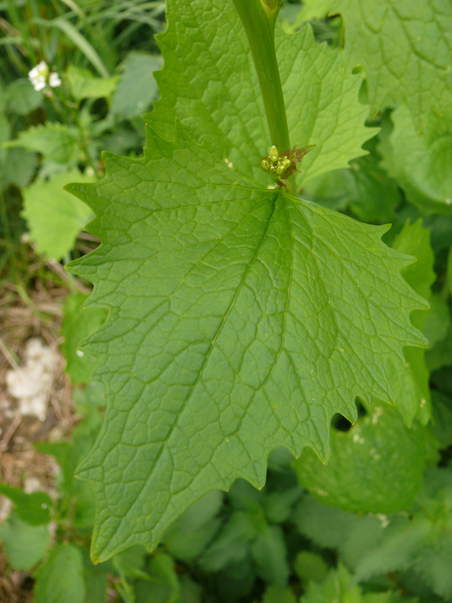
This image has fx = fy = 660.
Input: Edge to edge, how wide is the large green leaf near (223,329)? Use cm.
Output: About 7.1 cm, judging by the image.
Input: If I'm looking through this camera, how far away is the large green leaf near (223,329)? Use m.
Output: Around 0.135 m.
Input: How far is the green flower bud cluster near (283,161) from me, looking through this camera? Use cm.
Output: Close to 13.7 cm.
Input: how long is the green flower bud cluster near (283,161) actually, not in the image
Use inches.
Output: It's 0.5 in long.
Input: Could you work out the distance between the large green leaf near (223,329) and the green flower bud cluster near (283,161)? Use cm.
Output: roughly 3.7 cm
